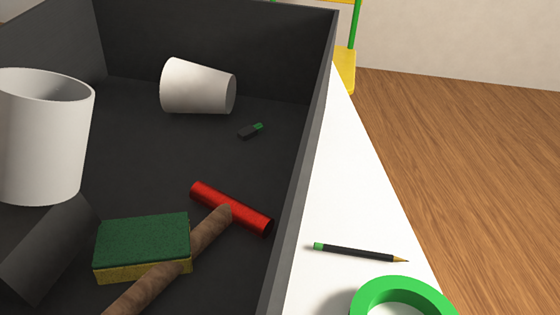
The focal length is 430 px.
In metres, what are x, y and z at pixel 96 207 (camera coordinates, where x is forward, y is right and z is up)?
(0.531, -0.225, -0.062)

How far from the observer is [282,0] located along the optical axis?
270.0 cm

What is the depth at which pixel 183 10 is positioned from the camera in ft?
2.209

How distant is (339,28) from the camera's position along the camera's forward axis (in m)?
2.752

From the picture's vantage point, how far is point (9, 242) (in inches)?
14.85

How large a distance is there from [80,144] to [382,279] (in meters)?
0.321

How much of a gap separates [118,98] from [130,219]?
12.31 inches

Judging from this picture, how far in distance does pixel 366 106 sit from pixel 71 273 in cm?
222.2

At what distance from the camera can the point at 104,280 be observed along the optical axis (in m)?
0.444

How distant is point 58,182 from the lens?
0.377 metres

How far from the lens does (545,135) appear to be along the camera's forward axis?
2385mm

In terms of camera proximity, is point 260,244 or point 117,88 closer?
point 260,244

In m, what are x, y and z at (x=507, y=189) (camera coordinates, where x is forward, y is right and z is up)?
(2.023, 1.063, -0.151)

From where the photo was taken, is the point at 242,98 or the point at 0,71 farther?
the point at 242,98

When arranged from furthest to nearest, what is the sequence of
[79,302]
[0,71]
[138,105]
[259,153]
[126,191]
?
1. [138,105]
2. [259,153]
3. [126,191]
4. [79,302]
5. [0,71]

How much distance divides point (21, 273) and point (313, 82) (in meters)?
0.487

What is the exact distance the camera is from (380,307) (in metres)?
0.450
